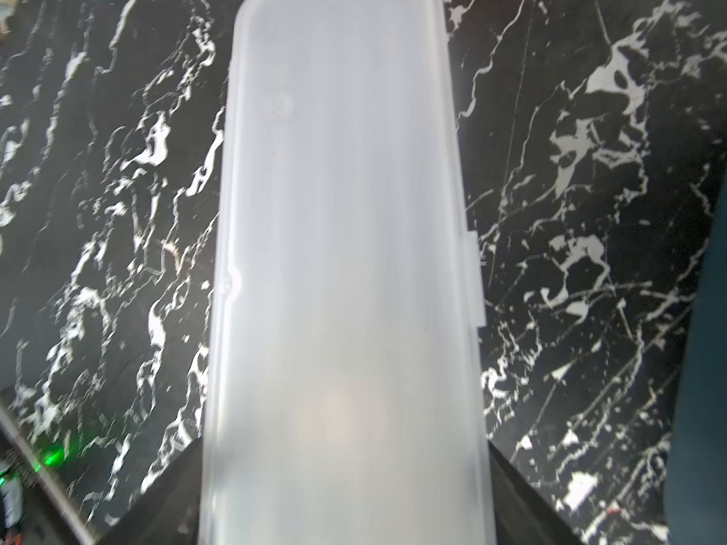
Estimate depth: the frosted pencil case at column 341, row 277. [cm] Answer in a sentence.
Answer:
The frosted pencil case at column 341, row 277 appears at a camera distance of 9.1cm.
